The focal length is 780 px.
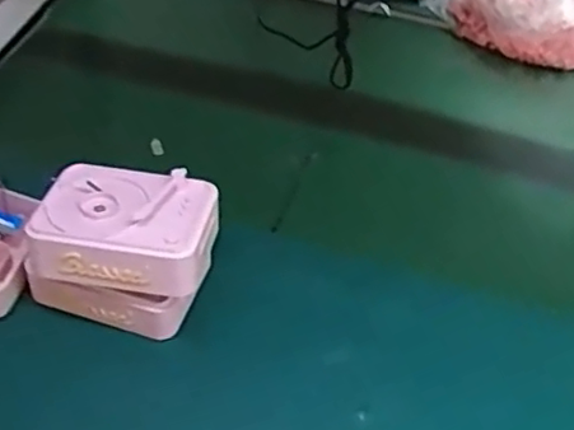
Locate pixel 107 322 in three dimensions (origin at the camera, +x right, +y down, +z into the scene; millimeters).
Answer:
(-139, 83, 607)

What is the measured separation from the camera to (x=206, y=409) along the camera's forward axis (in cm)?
58.6

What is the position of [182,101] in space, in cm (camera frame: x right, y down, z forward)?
(-10.8, -11.8, 80.7)

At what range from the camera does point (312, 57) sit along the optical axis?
2.705 feet

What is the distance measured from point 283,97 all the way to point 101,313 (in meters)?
0.322

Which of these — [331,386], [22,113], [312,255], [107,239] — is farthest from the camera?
[22,113]

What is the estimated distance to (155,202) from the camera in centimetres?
57.3

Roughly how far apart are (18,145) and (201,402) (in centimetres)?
38.9

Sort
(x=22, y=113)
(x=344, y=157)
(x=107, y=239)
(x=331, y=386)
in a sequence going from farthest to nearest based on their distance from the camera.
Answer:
(x=22, y=113) → (x=344, y=157) → (x=331, y=386) → (x=107, y=239)

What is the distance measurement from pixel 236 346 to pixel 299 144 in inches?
9.76

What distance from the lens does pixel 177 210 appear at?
1.902 feet

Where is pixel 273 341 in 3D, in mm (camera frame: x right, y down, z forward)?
(-11, 101, 622)

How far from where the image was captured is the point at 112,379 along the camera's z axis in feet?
1.948

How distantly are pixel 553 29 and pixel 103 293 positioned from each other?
0.601 metres

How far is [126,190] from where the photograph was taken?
0.590 m

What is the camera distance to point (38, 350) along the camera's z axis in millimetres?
604

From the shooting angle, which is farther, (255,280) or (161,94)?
(161,94)

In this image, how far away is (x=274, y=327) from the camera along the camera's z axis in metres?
0.630

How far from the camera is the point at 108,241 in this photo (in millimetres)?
549

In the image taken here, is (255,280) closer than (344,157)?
Yes

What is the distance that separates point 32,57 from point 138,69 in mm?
128

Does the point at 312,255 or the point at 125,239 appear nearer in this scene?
the point at 125,239

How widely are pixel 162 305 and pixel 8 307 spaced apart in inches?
4.83
